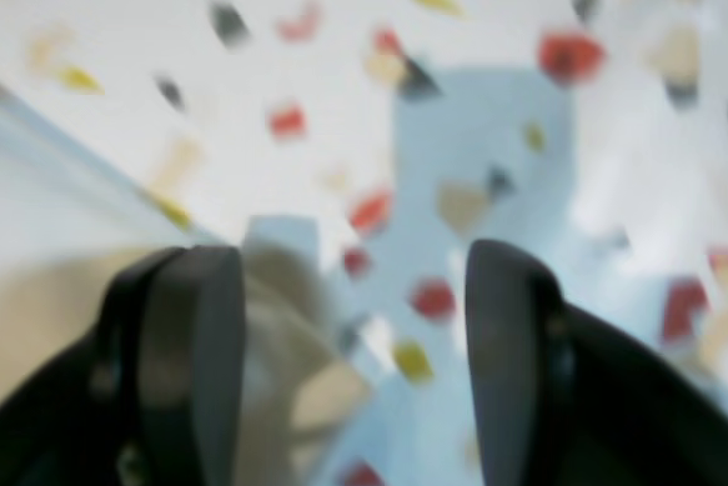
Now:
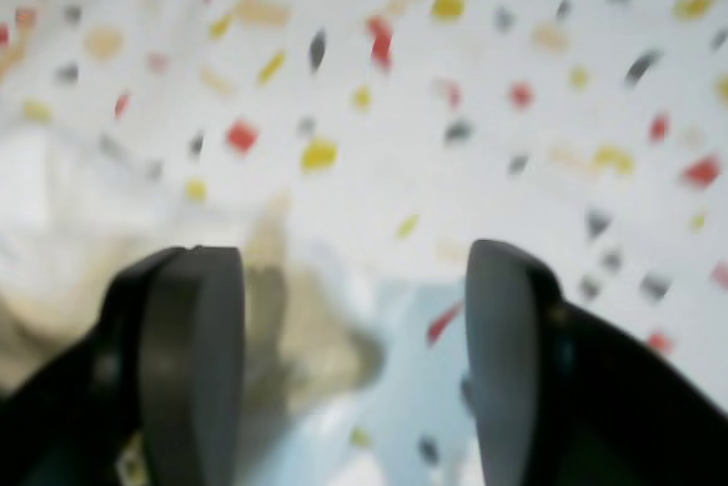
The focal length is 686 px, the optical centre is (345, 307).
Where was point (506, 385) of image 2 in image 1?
on the gripper
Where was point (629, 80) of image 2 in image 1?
out of view
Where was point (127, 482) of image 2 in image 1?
on the gripper
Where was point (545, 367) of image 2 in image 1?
on the gripper
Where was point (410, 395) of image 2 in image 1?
[133, 27]
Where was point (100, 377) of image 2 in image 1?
on the gripper
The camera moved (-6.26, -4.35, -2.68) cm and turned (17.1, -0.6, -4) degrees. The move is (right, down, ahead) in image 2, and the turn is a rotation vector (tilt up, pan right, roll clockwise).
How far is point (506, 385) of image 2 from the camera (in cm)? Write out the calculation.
Same point in image 1: it moves with the camera, so can't triangulate
Estimated depth ≈ 9.4 cm
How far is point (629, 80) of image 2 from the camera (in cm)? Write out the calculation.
Same point in image 1: out of view, so can't triangulate
Estimated depth ≈ 23.5 cm
